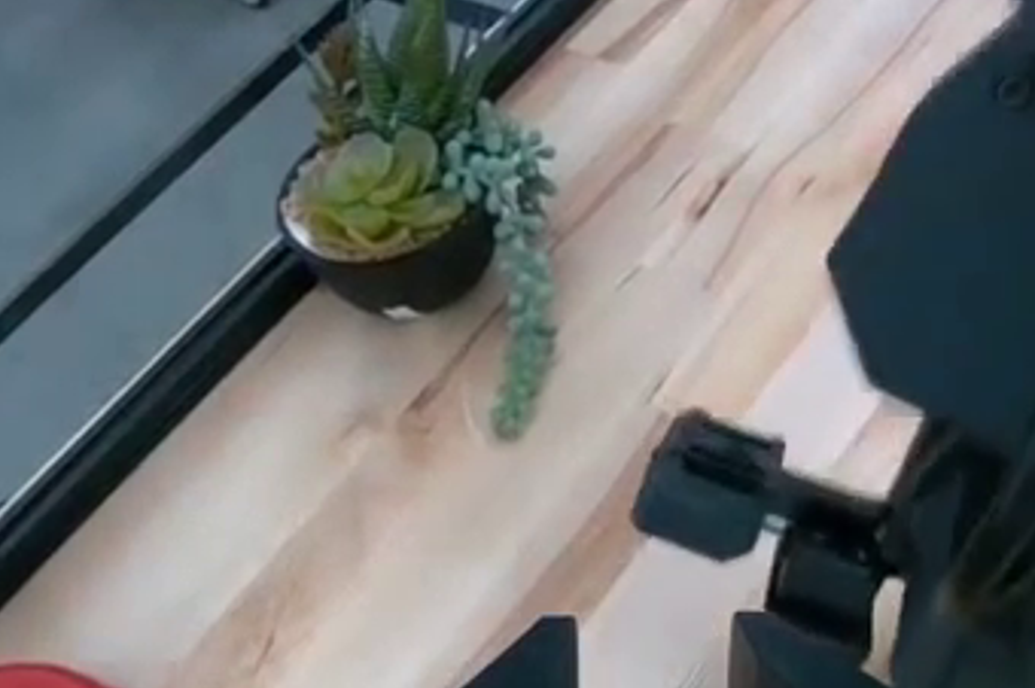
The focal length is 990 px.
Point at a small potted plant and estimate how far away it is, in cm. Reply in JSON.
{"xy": [421, 187], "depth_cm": 41.6}
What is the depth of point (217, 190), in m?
1.901
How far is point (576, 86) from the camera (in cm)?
53.2
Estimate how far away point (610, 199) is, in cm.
48.5
